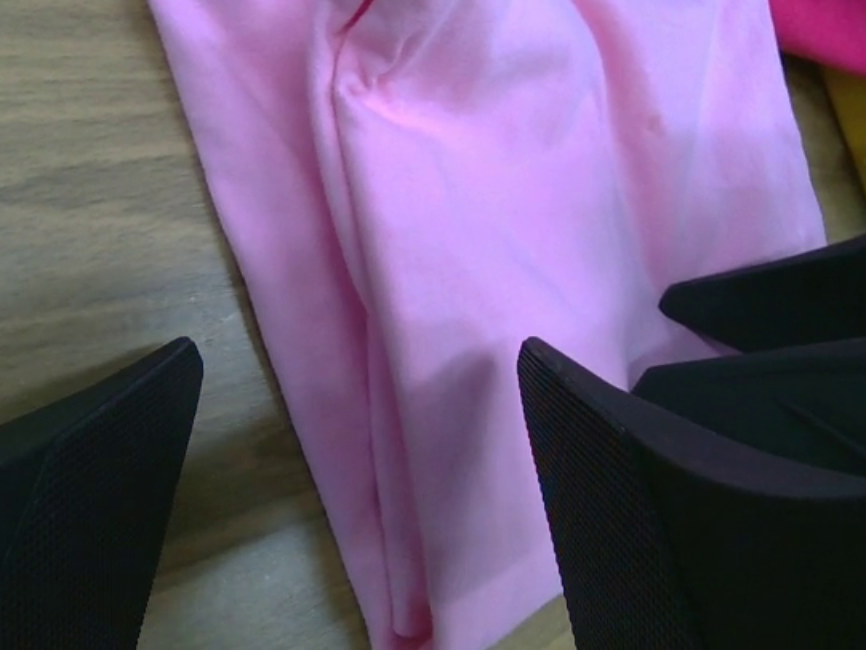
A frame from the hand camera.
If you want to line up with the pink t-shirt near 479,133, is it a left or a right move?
right
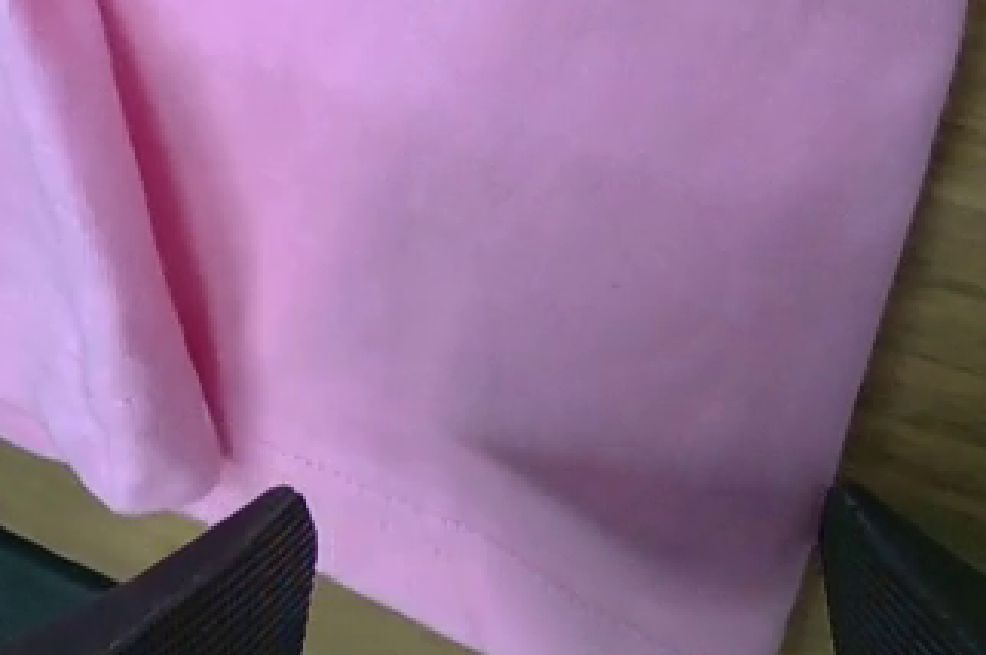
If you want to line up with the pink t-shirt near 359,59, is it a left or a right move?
left
